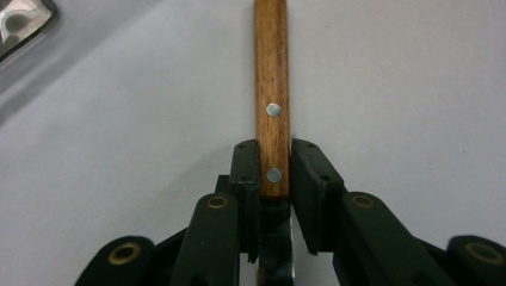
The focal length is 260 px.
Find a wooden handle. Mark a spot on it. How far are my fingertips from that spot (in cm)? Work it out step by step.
Where the fingertips would meet: at (275, 160), depth: about 11.4 cm
Wooden handle: at (271, 49), depth: about 10.0 cm
Ahead = object depth - fingertip depth = 10.0 - 11.4 = -1.4 cm
Right of the fingertips: about -0.2 cm
Down from the fingertips: about -4.4 cm
Distance = sqrt(ahead^2 + right^2 + down^2) = sqrt((-1.4)^2 + (-0.2)^2 + (-4.4)^2) = 4.6 cm
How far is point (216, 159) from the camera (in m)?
0.116
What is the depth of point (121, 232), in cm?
10.7
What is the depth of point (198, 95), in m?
0.124
